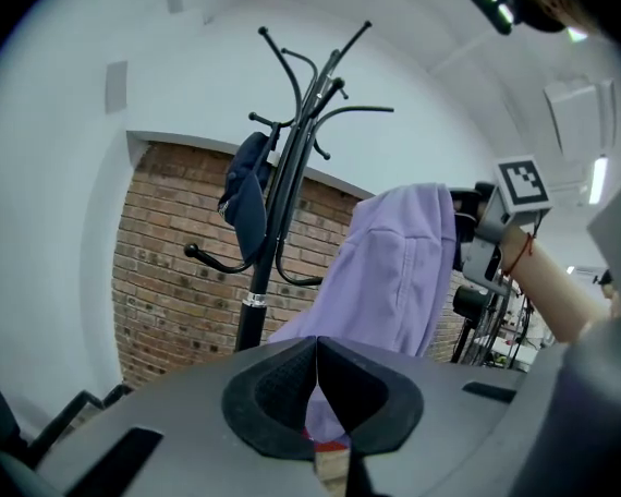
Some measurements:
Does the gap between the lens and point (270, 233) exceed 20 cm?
Yes
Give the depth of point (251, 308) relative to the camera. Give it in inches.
Somewhere near 11.3 in.
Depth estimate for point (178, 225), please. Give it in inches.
It's roughly 23.6 in from the lens.
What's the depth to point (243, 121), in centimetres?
Looks like 53.8 cm.
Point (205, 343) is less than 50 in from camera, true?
Yes
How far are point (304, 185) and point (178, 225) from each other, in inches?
About 23.4 in apart.
